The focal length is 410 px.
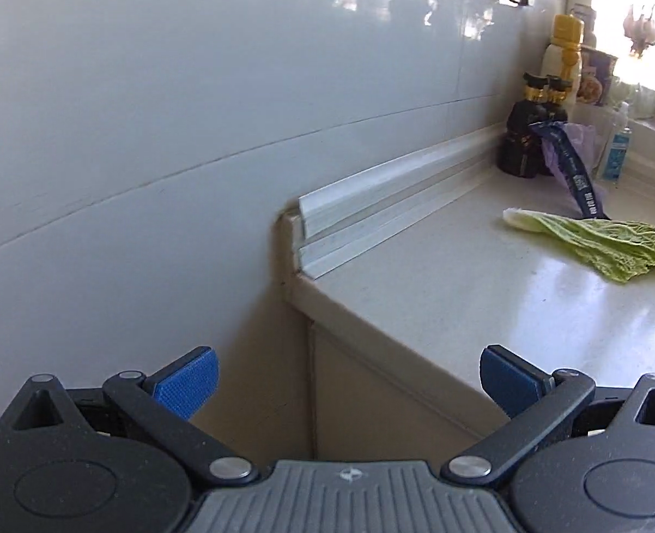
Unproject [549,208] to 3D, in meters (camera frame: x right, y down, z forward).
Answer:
(0.310, -0.079, 0.495)

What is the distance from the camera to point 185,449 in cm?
6.5

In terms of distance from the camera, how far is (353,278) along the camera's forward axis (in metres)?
0.36

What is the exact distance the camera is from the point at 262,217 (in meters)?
0.33

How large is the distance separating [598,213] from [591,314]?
0.618ft

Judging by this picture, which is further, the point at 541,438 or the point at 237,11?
the point at 237,11

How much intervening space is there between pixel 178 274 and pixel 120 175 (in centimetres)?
9.1

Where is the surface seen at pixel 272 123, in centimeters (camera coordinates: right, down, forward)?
(-4.3, -10.9, 29.0)

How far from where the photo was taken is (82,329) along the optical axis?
24.3 cm

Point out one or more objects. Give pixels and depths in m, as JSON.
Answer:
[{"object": "limp green cabbage leaf", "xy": [609, 244], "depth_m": 0.370}, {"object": "white countertop", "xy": [462, 299], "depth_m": 0.338}]

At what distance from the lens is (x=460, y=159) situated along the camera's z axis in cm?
51.0

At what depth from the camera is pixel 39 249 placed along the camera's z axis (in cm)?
20.0

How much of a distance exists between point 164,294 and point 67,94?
0.16 m

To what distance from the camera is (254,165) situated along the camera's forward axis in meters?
0.30

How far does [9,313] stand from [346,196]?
0.31m

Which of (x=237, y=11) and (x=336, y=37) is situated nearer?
(x=237, y=11)

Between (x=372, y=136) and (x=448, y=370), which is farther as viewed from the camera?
(x=372, y=136)

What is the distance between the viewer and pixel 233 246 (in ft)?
1.03
